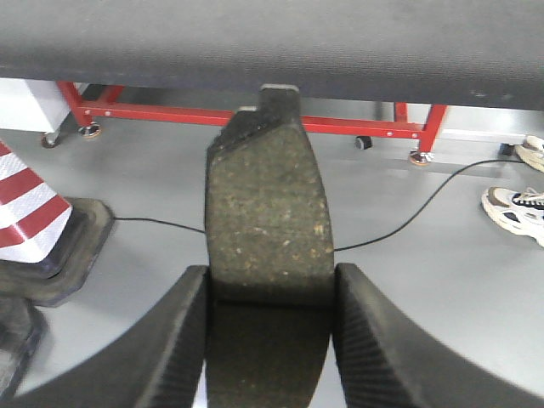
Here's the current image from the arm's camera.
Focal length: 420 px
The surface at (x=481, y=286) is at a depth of 128cm.
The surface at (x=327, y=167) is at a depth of 162cm.
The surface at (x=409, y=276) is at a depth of 131cm.
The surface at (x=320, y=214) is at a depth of 12cm.
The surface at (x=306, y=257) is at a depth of 12cm.
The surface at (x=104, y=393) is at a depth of 6cm.
